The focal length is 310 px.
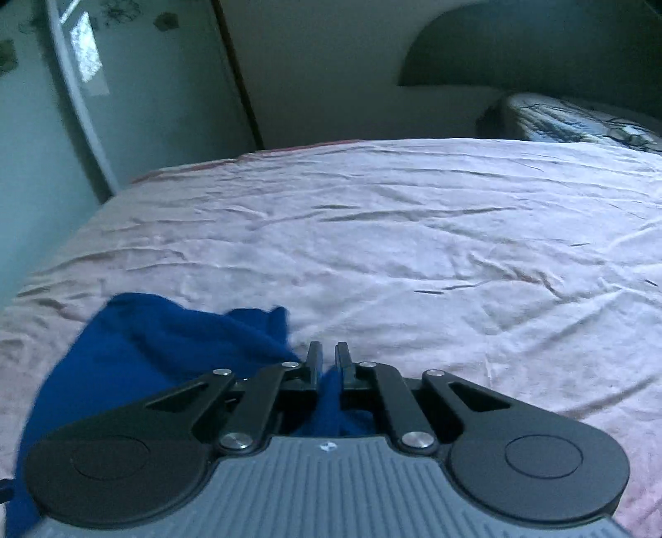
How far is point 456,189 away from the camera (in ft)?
0.963

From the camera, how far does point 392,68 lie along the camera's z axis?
1.010m

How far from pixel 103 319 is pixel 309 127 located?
138.2cm

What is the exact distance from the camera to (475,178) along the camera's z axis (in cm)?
30.4

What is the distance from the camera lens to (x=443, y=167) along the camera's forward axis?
13.30 inches

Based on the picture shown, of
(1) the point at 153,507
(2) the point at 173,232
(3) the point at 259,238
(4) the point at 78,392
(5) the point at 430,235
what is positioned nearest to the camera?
(1) the point at 153,507

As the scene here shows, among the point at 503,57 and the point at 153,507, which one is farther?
the point at 503,57

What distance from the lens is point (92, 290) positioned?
0.307 metres

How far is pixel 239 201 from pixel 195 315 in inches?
9.48

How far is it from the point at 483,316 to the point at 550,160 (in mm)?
299

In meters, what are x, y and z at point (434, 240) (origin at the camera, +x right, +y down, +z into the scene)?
(0.085, -0.031, 0.240)

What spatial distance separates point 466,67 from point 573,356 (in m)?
1.200

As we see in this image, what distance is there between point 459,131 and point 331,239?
112.8 cm

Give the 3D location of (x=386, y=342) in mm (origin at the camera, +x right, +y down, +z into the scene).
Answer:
(34, 38, 180)

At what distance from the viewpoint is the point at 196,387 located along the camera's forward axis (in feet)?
0.255

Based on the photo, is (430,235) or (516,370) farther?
(430,235)

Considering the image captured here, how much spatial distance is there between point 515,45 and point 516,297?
117.6 cm

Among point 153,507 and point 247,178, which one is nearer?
point 153,507

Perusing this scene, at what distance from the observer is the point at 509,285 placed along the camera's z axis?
0.185 meters

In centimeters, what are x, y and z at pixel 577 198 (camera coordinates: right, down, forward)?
(25.8, -8.4, 23.5)

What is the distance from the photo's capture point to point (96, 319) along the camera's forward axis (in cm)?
18.9

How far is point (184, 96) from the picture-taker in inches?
39.79

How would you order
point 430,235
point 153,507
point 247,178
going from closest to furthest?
point 153,507, point 430,235, point 247,178
